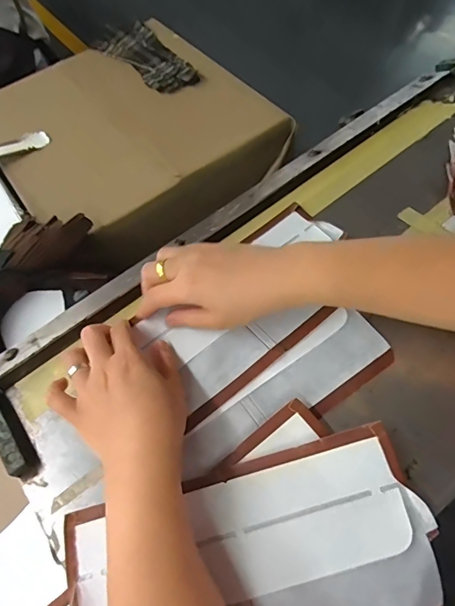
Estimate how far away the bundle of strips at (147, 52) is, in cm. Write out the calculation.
Edges: (107, 27), (190, 86)
Actual size ≈ 20.1 cm
Apparent size = √((190 - 107)² + (86 - 27)²) = 102 px
Focal length ≈ 420 px
Depth = focal length × actual size / apparent size = 420 × 20.1 / 102 = 82.8 cm
